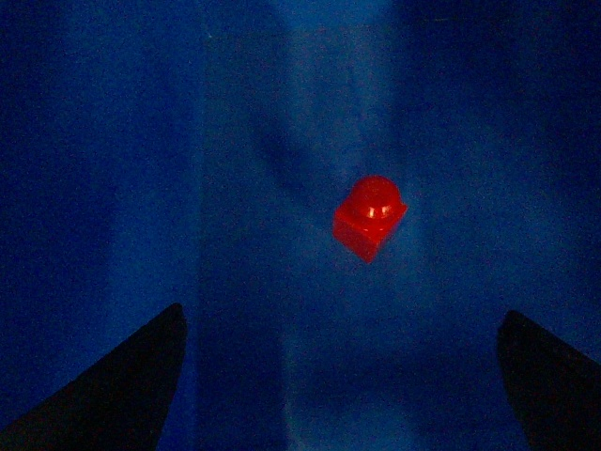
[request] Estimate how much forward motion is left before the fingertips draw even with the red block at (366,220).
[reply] 115 mm
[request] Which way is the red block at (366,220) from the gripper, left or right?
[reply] right
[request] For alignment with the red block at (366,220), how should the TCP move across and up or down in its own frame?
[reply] 23 mm right / 32 mm down
